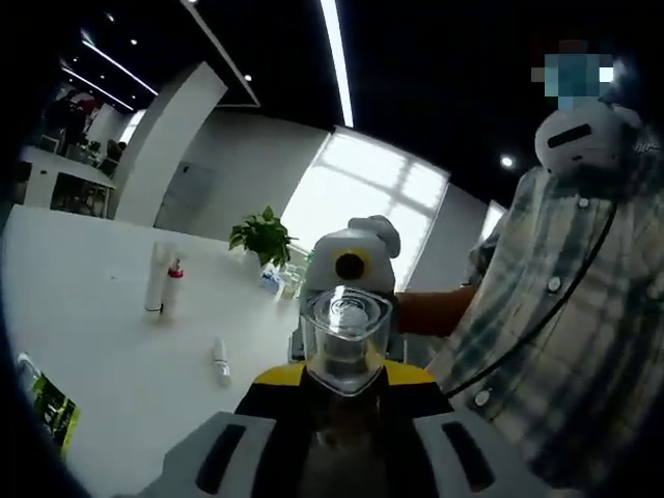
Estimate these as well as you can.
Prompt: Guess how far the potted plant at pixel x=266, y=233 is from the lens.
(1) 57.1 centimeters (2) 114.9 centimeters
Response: 2

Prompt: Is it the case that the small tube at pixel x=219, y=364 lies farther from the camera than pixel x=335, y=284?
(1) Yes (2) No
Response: 1

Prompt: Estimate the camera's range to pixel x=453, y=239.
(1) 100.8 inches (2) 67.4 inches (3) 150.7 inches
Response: 1

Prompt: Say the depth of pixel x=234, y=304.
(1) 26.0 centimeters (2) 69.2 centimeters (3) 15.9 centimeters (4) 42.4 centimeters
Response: 2

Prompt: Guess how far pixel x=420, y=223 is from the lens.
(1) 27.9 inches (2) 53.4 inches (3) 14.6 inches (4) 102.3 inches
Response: 4

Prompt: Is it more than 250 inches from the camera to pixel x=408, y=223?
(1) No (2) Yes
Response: 1

